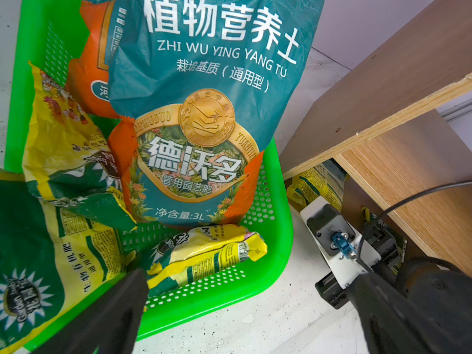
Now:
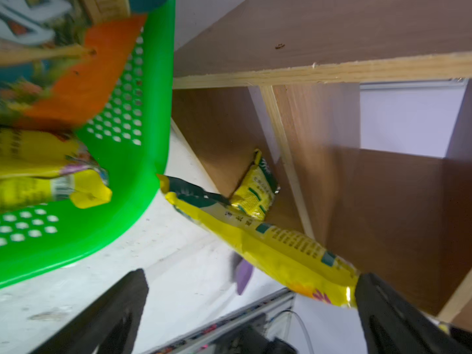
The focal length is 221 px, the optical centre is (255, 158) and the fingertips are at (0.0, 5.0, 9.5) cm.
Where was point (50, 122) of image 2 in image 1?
[232, 217]
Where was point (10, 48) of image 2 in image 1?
[223, 185]
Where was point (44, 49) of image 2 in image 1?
[233, 181]
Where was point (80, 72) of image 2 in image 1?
[243, 186]
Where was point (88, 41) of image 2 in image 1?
[245, 171]
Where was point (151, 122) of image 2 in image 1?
[277, 202]
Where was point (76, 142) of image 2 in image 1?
[243, 227]
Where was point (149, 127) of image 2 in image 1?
[276, 205]
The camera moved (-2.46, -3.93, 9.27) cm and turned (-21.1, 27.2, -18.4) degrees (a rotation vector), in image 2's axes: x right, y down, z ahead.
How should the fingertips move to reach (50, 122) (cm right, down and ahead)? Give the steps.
Match in image 1: (232, 217)
Lens distortion: small
With the camera's turn undone = (232, 217) rotated by (21.1, -27.2, 18.4) degrees = (106, 106)
Shift in x = 106 − 50 = 56 px
Pixels from centre = 106 − 255 = -149 px
Depth = (focal length × move right − pixels from centre × move ahead) / shift = (221 × (-2.46) − (-149) × 9.27) / 56 = (-543.66 − (-1381.23)) / 56 = 837.57 / 56 = 15.0 cm
Right of the camera ≈ -14.0 cm
Down from the camera ≈ -2.3 cm
Offset = (right, down, depth) − fingertips = (-14.0, -2.3, 15.0) − (0.0, 5.0, 9.5) = (-14.0, -7.3, 5.5) cm
Between the fingers? no
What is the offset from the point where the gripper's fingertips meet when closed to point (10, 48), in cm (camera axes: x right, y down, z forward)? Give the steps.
Match in image 1: (223, 185)
Lens distortion: small
With the camera's turn undone = (223, 185) rotated by (21.1, -27.2, 18.4) degrees = (100, 64)
Shift in x = 100 − 10 = 90 px
Pixels from centre = 100 − 255 = -155 px
Depth = (focal length × move right − pixels from centre × move ahead) / shift = (221 × (-2.46) − (-155) × 9.27) / 90 = (-543.66 − (-1436.85)) / 90 = 893.19 / 90 = 9.9 cm
Right of the camera ≈ -11.0 cm
Down from the camera ≈ -4.7 cm
Offset = (right, down, depth) − fingertips = (-11.0, -4.7, 9.9) − (0.0, 5.0, 9.5) = (-11.0, -9.7, 0.4) cm
Between the fingers? no
